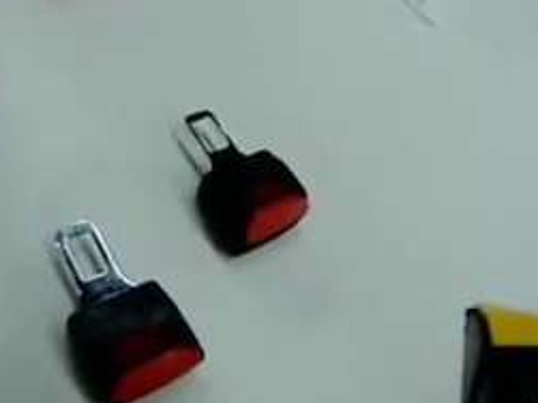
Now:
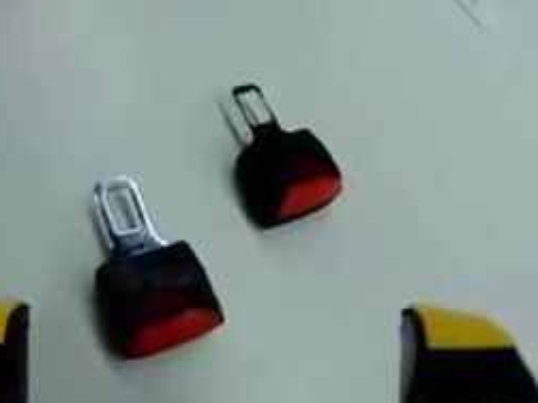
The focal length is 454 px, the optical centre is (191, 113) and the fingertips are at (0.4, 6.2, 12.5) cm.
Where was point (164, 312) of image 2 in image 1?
[142, 355]
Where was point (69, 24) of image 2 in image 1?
[14, 68]
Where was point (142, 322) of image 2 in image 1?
[120, 368]
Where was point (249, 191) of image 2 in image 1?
[214, 220]
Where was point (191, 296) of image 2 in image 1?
[167, 335]
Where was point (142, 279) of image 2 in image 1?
[115, 323]
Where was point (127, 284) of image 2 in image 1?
[100, 329]
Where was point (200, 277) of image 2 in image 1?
[173, 314]
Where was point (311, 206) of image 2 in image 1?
[280, 228]
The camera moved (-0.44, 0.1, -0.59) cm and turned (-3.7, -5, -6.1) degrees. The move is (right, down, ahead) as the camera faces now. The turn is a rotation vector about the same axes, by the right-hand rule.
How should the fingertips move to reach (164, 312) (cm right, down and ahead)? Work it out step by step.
Match in image 1: (142, 355)
Lens distortion: too large to triangulate
Estimated depth ≈ 18.1 cm
Right of the camera ≈ -1.1 cm
Down from the camera ≈ 8.5 cm
From the fingertips = (right, down, depth) - fingertips = (-1.1, 8.5, 18.1) - (0.4, 6.2, 12.5) = (-1.5, 2.3, 5.6) cm
If I closed now, would that point be between the fingertips? no
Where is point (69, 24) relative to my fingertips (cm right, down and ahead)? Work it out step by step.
Match in image 1: (14, 68)
Lens distortion: small
Without the rotation = (14, 68) rotated by (3.7, 5, 6.1) degrees = (64, 24)
Shift in x = 64 - 69 = -5 px, too small to triangulate
Estimated depth ≈ 28.8 cm
Right of the camera ≈ -8.0 cm
Down from the camera ≈ -5.9 cm
From the fingertips = (right, down, depth) - fingertips = (-8.0, -5.9, 28.8) - (0.4, 6.2, 12.5) = (-8.4, -12.1, 16.3) cm
If I closed now, would that point be between the fingertips? no
